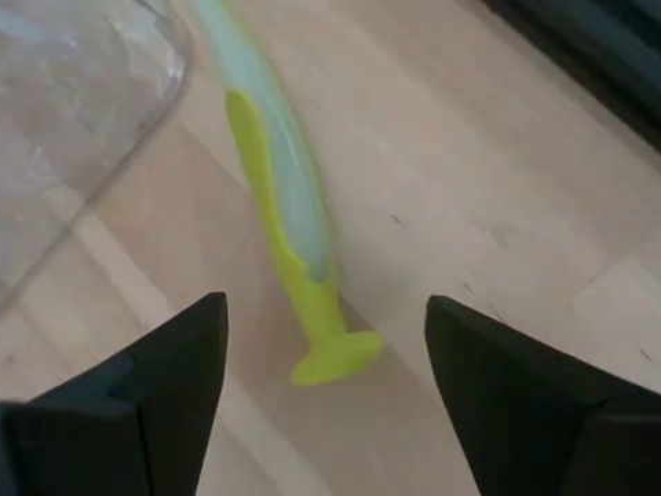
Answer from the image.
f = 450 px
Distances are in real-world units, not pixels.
The Euclidean distance from the spot at pixel (321,174) to the spot at pixel (64,466) measures 13.0cm.
The Euclidean distance from the spot at pixel (124,270) to the spot at pixel (40,273) measures 3.6cm.
The spot at pixel (40,273) appears at a camera distance of 16.5cm.
From the viewpoint, the spot at pixel (468,64) is farther than the spot at pixel (64,466) by approximately 11.8cm.
